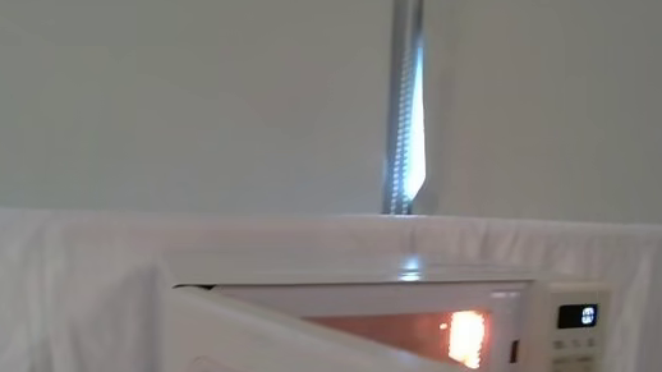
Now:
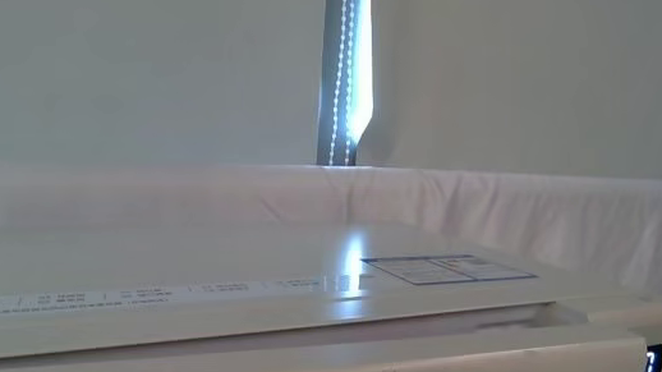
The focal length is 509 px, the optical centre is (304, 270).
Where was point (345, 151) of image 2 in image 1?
[403, 205]
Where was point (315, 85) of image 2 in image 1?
[380, 157]
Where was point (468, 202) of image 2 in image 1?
[496, 239]
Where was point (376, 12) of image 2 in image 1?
[425, 104]
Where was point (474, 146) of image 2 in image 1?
[503, 200]
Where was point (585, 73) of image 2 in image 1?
[591, 142]
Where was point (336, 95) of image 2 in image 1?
[396, 165]
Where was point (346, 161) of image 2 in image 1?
[404, 212]
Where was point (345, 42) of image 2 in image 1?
[402, 127]
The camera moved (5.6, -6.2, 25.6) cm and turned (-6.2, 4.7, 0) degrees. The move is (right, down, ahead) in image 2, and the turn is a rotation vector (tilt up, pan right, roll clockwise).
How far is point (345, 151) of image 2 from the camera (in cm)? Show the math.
Match in image 1: (403, 205)
Lens distortion: small
With the camera's turn undone = (403, 205) rotated by (6.2, -4.7, 0) degrees = (362, 149)
Shift in x = 362 - 345 = 17 px
Pixels from centre = 362 - 304 = 58 px
Depth = (focal length * move right - pixels from centre * move ahead) / shift = (509 * 5.6 - 58 * 25.6) / 17 = (2850.4 - 1484.8) / 17 = 1365.6 / 17 = 80.3 cm
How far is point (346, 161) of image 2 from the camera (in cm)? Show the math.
Match in image 1: (404, 212)
Lens distortion: small
With the camera's turn undone = (404, 212) rotated by (6.2, -4.7, 0) degrees = (363, 156)
Shift in x = 363 - 346 = 17 px
Pixels from centre = 363 - 304 = 59 px
Depth = (focal length * move right - pixels from centre * move ahead) / shift = (509 * 5.6 - 59 * 25.6) / 17 = (2850.4 - 1510.4) / 17 = 1340 / 17 = 78.8 cm
